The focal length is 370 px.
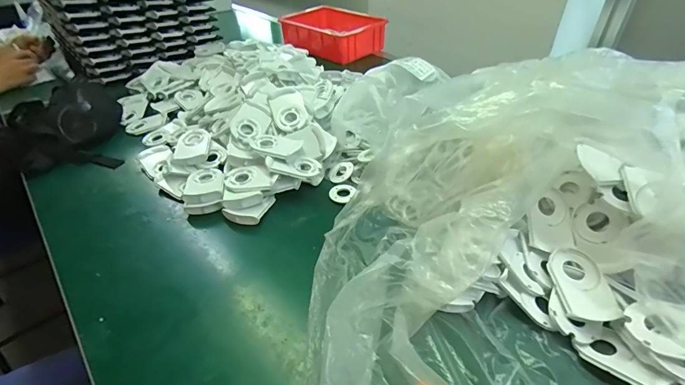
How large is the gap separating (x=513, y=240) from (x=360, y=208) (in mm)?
194

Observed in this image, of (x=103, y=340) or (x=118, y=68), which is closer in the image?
(x=103, y=340)

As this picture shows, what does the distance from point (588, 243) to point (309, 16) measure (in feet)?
3.862

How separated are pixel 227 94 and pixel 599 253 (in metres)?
0.697

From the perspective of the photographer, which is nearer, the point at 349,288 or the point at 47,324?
the point at 349,288

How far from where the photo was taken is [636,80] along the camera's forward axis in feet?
1.497

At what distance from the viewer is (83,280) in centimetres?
45.5

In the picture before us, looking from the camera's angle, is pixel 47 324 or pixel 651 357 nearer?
pixel 651 357

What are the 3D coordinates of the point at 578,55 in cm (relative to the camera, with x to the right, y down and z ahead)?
(34.2, -19.9, 53.1)

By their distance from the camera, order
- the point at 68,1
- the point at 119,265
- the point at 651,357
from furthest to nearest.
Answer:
the point at 68,1 → the point at 119,265 → the point at 651,357

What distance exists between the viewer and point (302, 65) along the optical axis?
35.22 inches

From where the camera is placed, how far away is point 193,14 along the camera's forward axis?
1.054 metres

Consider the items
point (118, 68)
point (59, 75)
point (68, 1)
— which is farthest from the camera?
point (59, 75)

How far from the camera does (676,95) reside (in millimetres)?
383

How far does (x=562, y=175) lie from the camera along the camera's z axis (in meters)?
0.475

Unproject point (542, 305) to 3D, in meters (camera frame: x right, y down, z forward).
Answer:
(0.220, 0.124, 0.403)

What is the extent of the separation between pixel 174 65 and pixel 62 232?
0.673m

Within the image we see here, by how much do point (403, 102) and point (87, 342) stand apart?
1.498 ft

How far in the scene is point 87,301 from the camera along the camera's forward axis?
0.427 metres

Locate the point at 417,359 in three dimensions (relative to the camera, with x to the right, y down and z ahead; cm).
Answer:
(7.5, 16.8, 36.8)

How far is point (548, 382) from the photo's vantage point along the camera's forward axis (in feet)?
1.165

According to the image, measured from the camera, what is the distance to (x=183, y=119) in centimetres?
78.0

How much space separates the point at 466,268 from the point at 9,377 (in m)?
1.220
